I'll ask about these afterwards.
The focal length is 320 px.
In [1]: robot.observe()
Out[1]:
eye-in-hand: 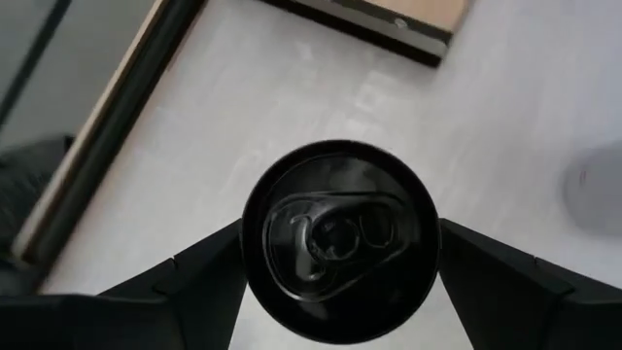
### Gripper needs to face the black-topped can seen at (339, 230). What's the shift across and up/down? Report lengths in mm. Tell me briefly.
The offset is 2 millimeters left and 4 millimeters up.

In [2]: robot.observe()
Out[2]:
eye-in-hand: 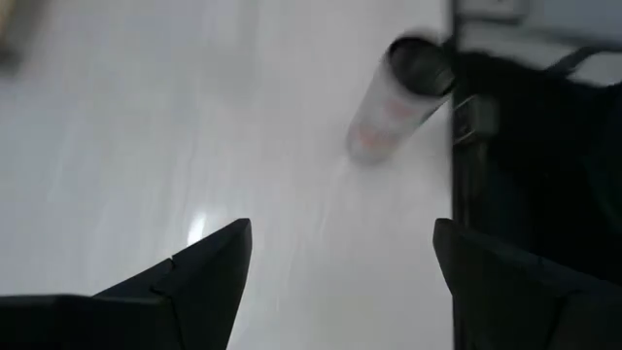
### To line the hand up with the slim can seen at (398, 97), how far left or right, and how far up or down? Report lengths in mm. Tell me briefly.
Move 44 millimeters right and 35 millimeters up to align with the slim can seen at (398, 97).

